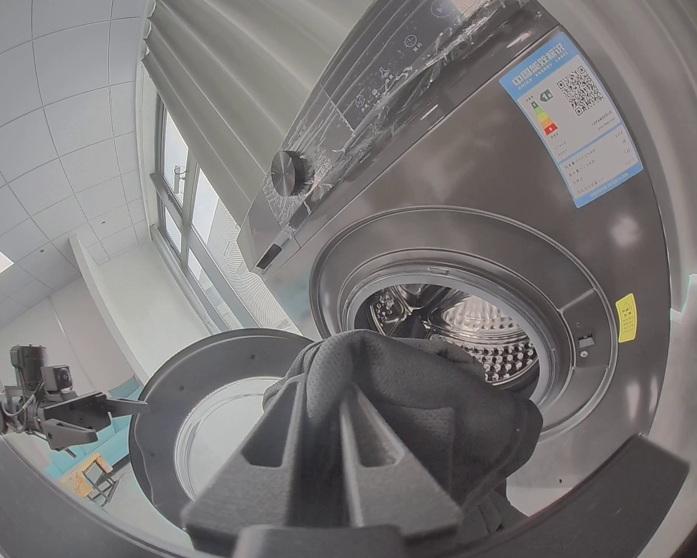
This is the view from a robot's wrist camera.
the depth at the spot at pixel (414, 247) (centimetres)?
Approximately 24.3 centimetres.
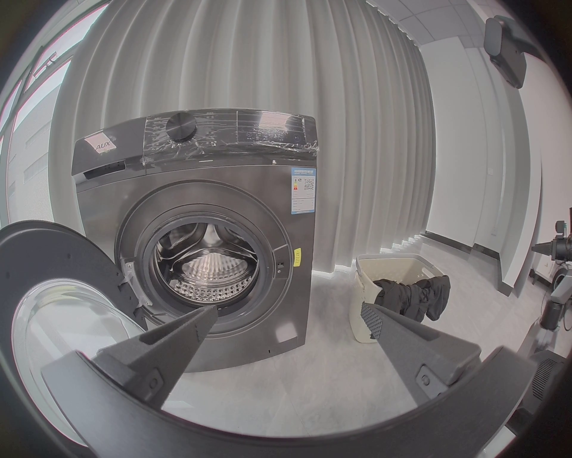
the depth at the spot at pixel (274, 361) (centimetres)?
Approximately 51.8 centimetres.
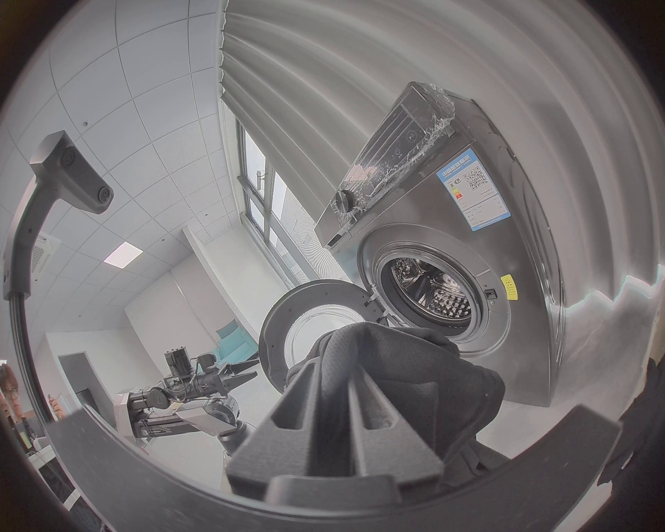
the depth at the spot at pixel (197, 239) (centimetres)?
Approximately 317.9 centimetres.
